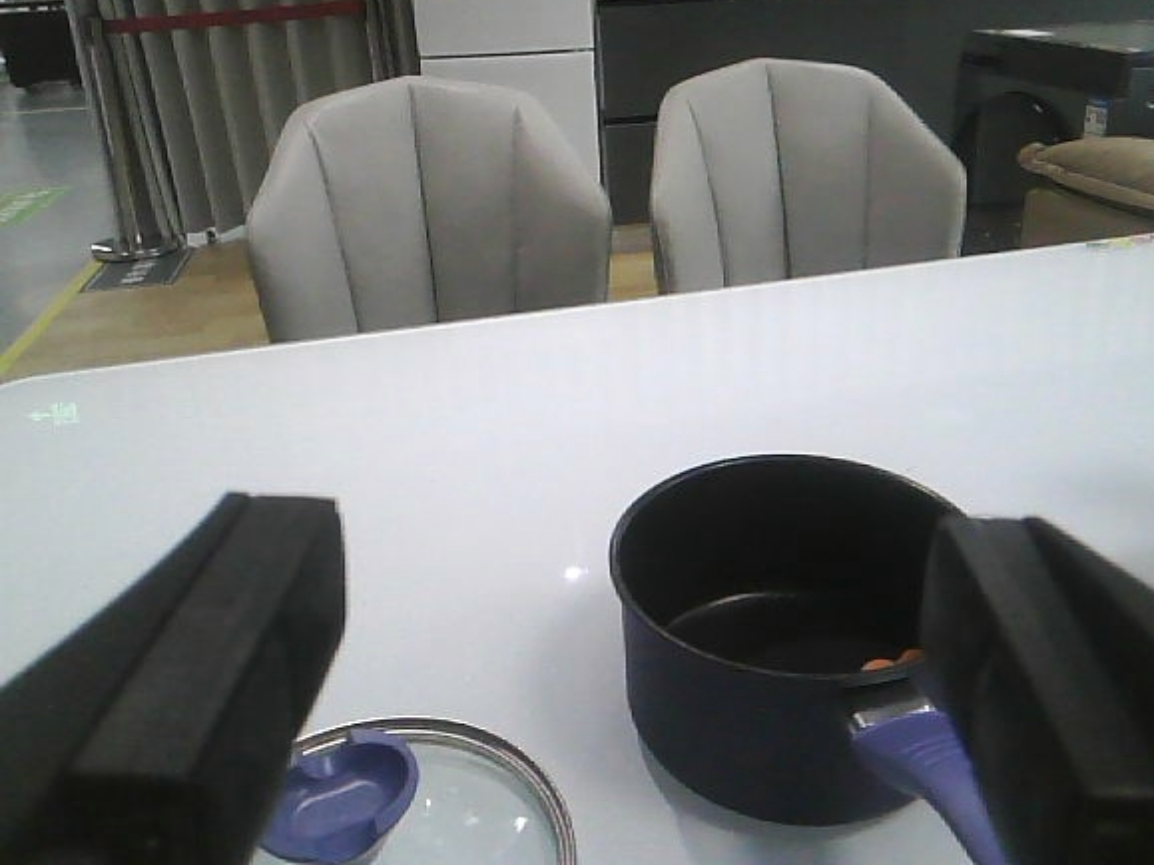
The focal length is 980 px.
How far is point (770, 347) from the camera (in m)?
0.856
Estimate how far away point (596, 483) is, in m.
0.661
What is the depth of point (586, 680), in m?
0.486
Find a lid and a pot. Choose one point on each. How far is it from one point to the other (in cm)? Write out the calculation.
Lid: at (485, 806), depth ~ 42.3 cm
Pot: at (768, 575), depth ~ 52.6 cm
Gap in the image plane ~ 15.4 cm
Depth gap = 52.6 - 42.3 = 10.3 cm
Total distance = sqrt(gap in the image plane**2 + depth gap**2) = sqrt(15.4**2 + 10.3**2) = 18.5 cm
